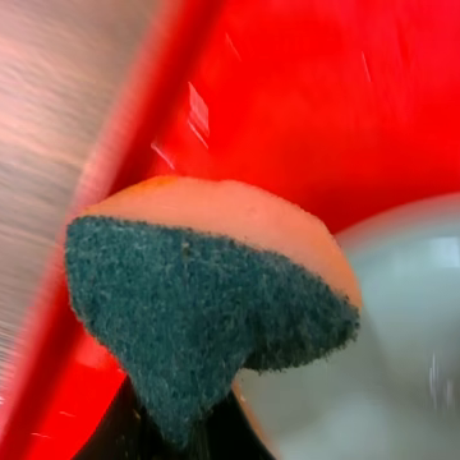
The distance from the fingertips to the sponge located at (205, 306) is 3 cm.
